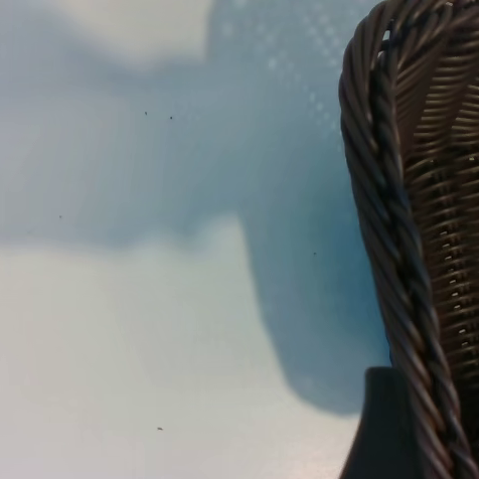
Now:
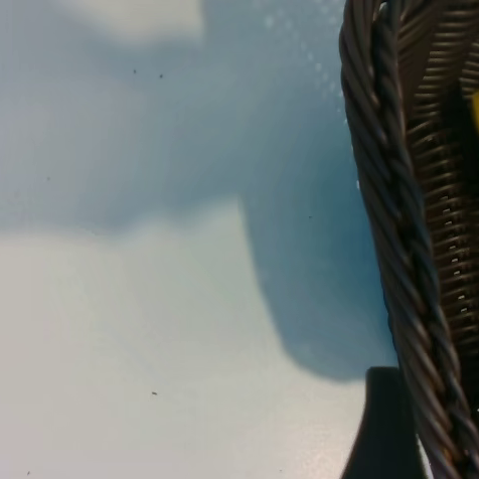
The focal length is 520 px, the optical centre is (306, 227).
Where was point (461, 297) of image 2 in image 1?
[462, 331]
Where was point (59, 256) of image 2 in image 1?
[67, 292]
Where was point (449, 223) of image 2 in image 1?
[449, 258]
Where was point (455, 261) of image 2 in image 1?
[455, 295]
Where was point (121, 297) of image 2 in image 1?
[126, 332]
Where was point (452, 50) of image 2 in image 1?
[449, 92]
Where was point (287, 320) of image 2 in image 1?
[289, 354]
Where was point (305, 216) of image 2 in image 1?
[307, 251]
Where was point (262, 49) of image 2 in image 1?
[265, 90]
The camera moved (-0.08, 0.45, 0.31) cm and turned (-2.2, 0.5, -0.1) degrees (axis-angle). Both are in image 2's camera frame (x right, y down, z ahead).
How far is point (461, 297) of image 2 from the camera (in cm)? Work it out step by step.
In image 1: (462, 331)
Lens distortion: small
Corrected for the turn = (462, 331) rotated by (2.2, -0.5, 0.1) degrees = (456, 310)
Parallax in y = 310 - 297 = 13 px
Pixels from centre = 310 - 227 = 83 px
Depth = (focal length · move down - pixels from centre · move ahead) / parallax = (520 · 0.45 - 83 · 0.31) / 13 = (234 - 25.73) / 13 = 208.27 / 13 = 16.0 cm
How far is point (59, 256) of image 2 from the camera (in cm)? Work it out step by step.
In image 1: (67, 292)
Lens distortion: small
Corrected for the turn = (67, 292) rotated by (2.2, -0.5, 0.1) degrees = (62, 272)
Parallax in y = 272 - 256 = 16 px
Pixels from centre = 272 - 227 = 45 px
Depth = (focal length · move down - pixels from centre · move ahead) / parallax = (520 · 0.45 - 45 · 0.31) / 16 = (234 - 13.95) / 16 = 220.05 / 16 = 13.8 cm
